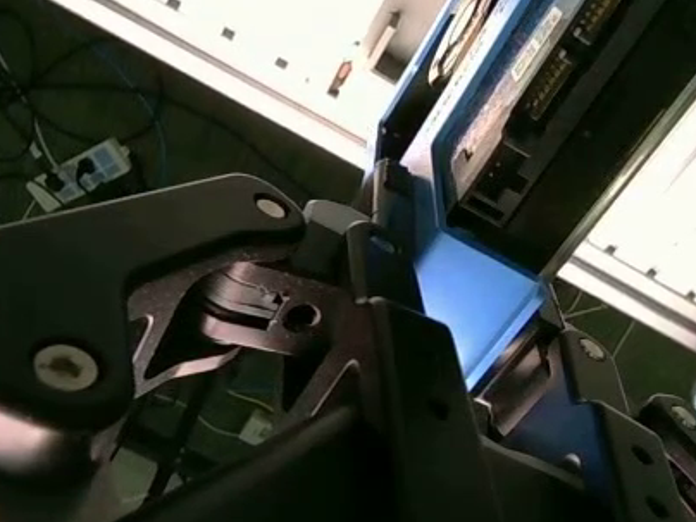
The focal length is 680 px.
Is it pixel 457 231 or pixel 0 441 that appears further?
pixel 457 231

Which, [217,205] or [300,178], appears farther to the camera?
[300,178]

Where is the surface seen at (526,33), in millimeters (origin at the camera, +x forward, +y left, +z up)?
(137, -36, 46)

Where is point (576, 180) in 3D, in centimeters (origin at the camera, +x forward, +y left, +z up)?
(12.5, -4.3, 1.5)

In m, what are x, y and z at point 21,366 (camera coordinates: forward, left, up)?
(0.068, 0.032, -0.010)

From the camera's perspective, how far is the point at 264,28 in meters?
0.464

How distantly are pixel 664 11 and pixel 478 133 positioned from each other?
4.3cm

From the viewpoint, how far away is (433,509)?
0.069 m

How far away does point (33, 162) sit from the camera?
1.470 metres

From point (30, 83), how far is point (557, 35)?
1.464m

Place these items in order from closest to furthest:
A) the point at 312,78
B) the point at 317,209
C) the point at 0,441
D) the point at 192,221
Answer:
the point at 0,441 → the point at 192,221 → the point at 317,209 → the point at 312,78

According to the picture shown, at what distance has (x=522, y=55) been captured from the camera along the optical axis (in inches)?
5.28

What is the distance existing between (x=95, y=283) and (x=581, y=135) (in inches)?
3.43

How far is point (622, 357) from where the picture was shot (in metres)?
1.577

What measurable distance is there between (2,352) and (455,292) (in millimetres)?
84

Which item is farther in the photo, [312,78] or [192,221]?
[312,78]

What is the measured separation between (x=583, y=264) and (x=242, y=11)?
31.0cm

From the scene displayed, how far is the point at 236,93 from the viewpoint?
486 millimetres

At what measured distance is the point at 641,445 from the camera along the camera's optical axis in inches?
3.78

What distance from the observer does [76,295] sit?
0.078 metres

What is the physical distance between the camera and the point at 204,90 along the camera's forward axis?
135.8cm

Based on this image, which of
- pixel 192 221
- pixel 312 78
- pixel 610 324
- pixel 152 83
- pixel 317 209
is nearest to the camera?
pixel 192 221

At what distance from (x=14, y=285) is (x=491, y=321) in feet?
0.282
